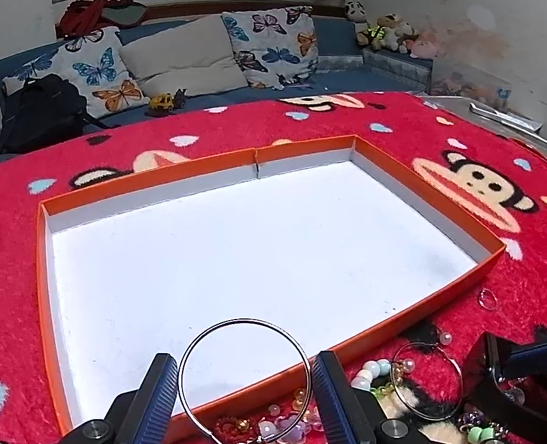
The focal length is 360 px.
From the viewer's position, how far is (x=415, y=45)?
77.23 inches

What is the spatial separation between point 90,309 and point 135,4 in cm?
199.0

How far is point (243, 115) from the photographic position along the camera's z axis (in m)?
0.459

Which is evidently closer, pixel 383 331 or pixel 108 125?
pixel 383 331

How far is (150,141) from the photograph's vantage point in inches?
15.16

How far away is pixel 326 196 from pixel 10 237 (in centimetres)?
27.6

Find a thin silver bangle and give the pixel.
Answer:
[245, 375]

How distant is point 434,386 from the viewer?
0.544 feet

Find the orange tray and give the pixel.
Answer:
[429,314]

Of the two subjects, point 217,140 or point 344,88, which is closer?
point 217,140

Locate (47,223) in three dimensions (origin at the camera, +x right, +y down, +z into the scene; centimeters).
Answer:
(-16.8, -0.4, 22.9)

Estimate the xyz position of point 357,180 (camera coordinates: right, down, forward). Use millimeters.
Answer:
(80, -40, 335)

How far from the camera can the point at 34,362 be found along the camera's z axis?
15.6 centimetres

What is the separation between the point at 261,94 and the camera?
168.0 centimetres

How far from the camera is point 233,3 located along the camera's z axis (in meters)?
2.065

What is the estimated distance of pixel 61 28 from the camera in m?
1.409

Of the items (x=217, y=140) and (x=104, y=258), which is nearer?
(x=104, y=258)

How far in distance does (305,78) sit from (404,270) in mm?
1918

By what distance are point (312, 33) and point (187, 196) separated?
2028 millimetres
